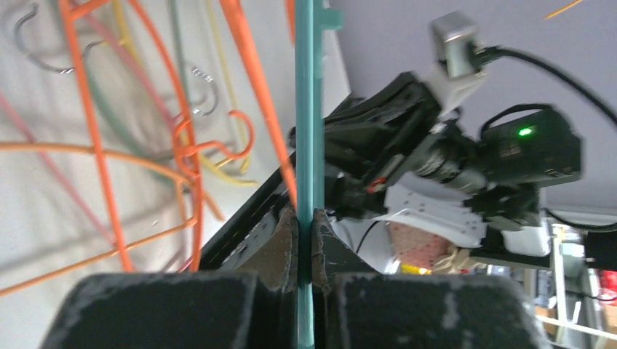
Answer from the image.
Q1. What's the camera-distance offset of pixel x=425, y=48 beyond pixel x=147, y=75 (cm)? A rough figure will do. Digits only.
A1. 31

Q2. What's the camera-distance offset of pixel x=521, y=254 beyond pixel x=326, y=275 (cm)? A rough figure will do. Digits only.
A2. 41

Q3. What's the camera-distance offset of pixel x=187, y=181 beyond pixel x=340, y=243 (cm)? A rough figure will do. Digits only.
A3. 25

